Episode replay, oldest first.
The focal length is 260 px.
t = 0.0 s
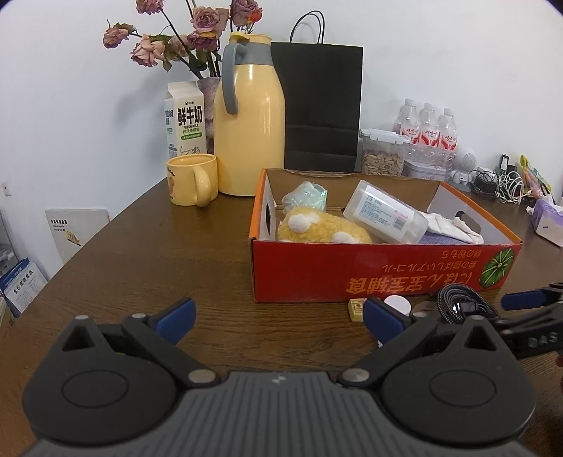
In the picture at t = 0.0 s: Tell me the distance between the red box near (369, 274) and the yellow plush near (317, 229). Roughly 0.068 m in a straight line.
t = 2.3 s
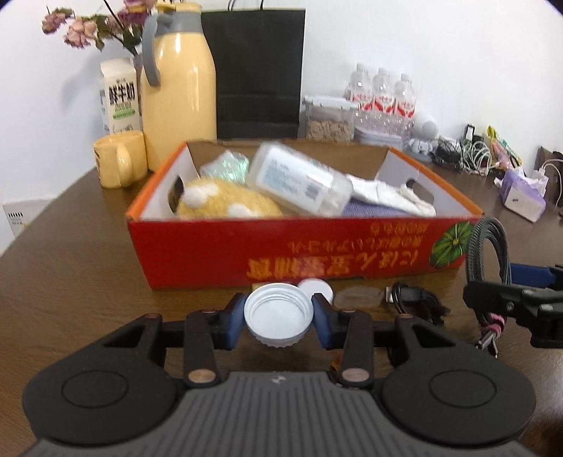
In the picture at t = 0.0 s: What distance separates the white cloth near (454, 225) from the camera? Roughly 0.299 m from the viewpoint.
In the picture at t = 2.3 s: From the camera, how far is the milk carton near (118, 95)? Maybe 0.401 m.
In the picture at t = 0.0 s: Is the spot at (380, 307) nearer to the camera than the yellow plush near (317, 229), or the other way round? I'd say the spot at (380, 307).
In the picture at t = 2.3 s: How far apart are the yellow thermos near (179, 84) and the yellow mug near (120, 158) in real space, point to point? Just about 0.150 m.
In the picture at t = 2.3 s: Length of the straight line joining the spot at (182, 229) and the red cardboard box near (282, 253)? About 0.074 m.
